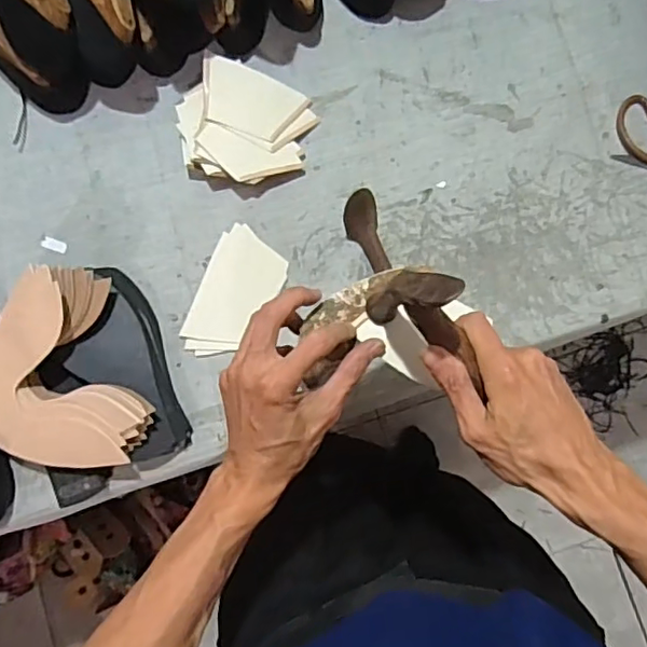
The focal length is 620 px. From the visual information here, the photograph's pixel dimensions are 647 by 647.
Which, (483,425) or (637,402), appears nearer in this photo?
(483,425)

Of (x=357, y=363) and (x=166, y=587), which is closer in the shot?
(x=166, y=587)

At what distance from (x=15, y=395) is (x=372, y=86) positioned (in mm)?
500

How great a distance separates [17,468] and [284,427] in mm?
382

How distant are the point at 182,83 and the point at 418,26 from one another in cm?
28.2

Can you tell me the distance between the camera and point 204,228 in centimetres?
70.6

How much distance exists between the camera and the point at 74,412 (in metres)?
0.629

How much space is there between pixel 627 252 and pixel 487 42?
293 millimetres

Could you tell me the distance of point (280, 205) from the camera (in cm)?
69.9

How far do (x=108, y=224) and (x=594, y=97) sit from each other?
1.878 feet

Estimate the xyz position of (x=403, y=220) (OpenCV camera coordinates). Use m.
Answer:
(0.093, -0.117, 0.690)

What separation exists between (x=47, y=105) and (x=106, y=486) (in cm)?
42.6

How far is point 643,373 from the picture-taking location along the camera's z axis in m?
1.312

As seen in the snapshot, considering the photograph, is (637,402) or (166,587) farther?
(637,402)

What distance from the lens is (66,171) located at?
727 millimetres

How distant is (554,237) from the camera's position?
0.670 meters

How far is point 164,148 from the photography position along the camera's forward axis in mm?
722

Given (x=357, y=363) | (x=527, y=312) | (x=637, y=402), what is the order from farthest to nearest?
(x=637, y=402), (x=527, y=312), (x=357, y=363)

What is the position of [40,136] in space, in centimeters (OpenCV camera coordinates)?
(-31.4, -21.2, 73.2)

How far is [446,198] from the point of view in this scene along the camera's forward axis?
68.9cm

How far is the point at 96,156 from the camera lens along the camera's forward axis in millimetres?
725

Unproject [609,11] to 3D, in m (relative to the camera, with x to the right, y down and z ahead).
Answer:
(0.339, -0.369, 0.693)

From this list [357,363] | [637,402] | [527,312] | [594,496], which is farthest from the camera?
[637,402]
